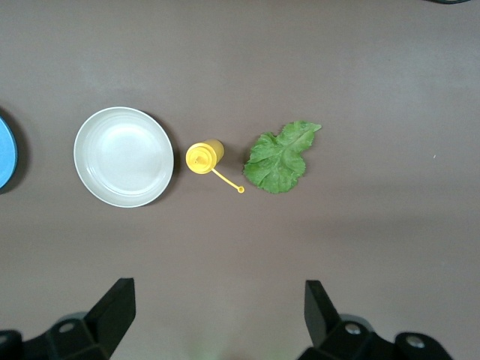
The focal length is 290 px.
Say whether the arm needs to shift left or right to align with the leaf.
right
What's the move from fingertips to the yellow bottle, per gripper axis? No need to be exact.
2in to the left, then 3in up, then 11in forward
Along the gripper's pointing direction, how far is the fingertip plane from the leaf? No need to be exact.
17in
